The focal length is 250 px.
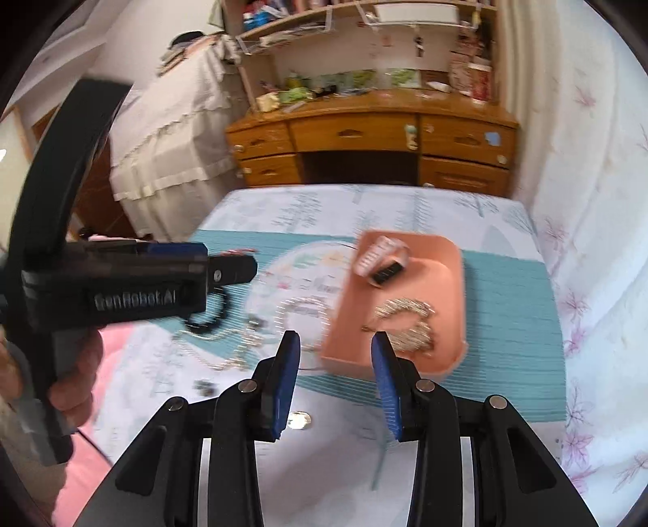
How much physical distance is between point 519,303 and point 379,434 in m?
0.227

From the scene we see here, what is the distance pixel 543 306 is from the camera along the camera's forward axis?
236 mm

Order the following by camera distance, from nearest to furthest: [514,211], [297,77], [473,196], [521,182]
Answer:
1. [514,211]
2. [473,196]
3. [521,182]
4. [297,77]

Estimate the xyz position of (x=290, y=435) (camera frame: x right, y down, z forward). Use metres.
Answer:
(-0.044, 0.157, 0.210)

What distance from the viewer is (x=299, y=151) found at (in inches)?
36.32

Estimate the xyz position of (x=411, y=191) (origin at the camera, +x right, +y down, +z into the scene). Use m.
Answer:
(0.143, -0.161, 0.427)

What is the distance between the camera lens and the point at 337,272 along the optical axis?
0.335 metres

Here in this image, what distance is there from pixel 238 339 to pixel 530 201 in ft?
2.737

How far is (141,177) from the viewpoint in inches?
46.62

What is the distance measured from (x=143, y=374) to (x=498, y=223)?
2.022ft

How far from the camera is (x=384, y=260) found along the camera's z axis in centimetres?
30.1

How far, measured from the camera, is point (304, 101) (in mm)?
890

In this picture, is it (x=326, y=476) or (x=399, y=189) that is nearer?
(x=326, y=476)

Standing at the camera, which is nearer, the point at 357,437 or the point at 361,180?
the point at 357,437

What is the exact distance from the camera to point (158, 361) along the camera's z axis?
0.290 metres

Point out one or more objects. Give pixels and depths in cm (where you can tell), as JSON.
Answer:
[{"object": "pink watch", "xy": [379, 260], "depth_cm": 27.7}, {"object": "peach tray", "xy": [456, 280]}, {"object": "gold chain", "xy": [405, 320]}]

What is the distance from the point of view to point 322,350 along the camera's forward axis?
0.721 feet

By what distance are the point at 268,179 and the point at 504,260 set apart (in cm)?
106.0
